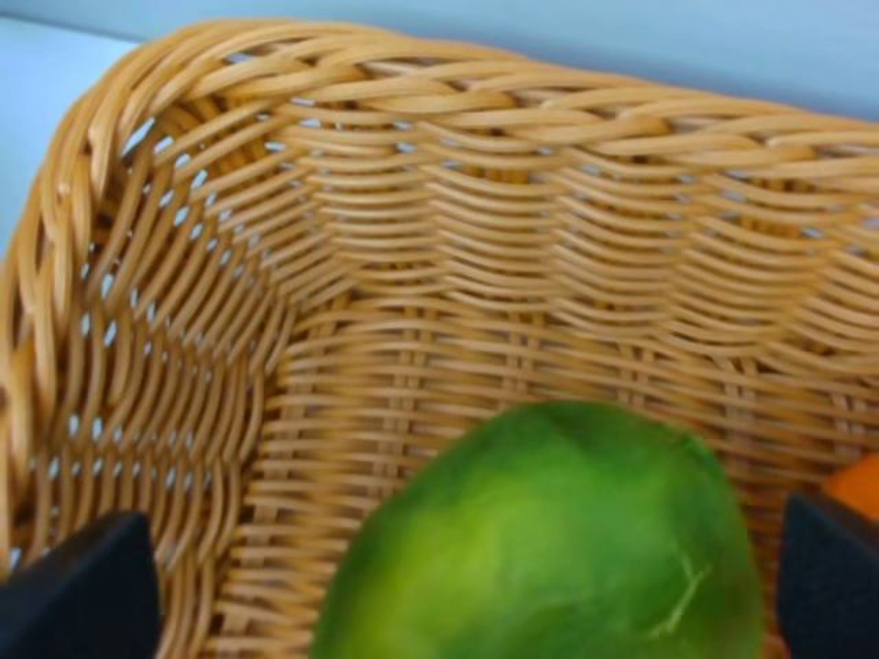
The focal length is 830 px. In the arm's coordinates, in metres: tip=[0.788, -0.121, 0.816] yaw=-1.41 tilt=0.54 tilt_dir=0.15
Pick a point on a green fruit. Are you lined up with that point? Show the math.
Green fruit: at (550, 537)
Where the gripper would land: (468, 544)
Error right in the image ~ 0.012 m
Error up in the image ~ 0.001 m
Image right, in the arm's axes = (cos(yaw), sin(yaw)) = (cos(-1.41), sin(-1.41)) = (0.160, -0.987)
Image up, in the arm's axes = (-sin(yaw), cos(yaw)) = (0.987, 0.160)
Move = error right * image right + error up * image up = 0.012 * (0.160, -0.987) + 0.001 * (0.987, 0.160) = (0.003, -0.012) m
Goal = tip + move = (0.788, -0.121) + (0.003, -0.012) = (0.791, -0.133) m
Length of the move = sqrt(0.003**2 + (-0.012)**2) = 0.012 m
Lined up (within 0.02 m)? 0.012 < 0.02, so yes
